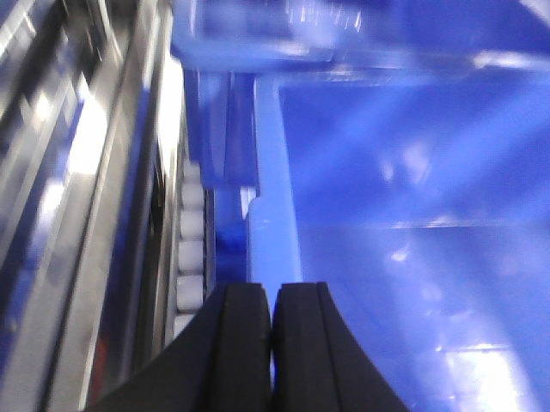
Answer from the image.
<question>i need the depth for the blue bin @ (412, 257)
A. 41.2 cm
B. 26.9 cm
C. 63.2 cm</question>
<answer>A. 41.2 cm</answer>
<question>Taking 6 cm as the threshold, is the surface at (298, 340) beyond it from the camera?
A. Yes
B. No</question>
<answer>A. Yes</answer>
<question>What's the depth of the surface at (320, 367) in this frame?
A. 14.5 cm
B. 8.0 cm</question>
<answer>B. 8.0 cm</answer>
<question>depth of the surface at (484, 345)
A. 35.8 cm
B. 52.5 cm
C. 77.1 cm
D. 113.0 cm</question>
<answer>A. 35.8 cm</answer>
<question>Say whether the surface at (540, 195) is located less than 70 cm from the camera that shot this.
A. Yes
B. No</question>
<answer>A. Yes</answer>
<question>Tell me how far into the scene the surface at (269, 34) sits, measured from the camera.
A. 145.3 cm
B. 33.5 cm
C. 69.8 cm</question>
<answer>C. 69.8 cm</answer>
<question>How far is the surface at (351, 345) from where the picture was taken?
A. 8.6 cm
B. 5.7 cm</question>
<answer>A. 8.6 cm</answer>
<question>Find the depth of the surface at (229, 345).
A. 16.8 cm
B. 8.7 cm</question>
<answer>B. 8.7 cm</answer>
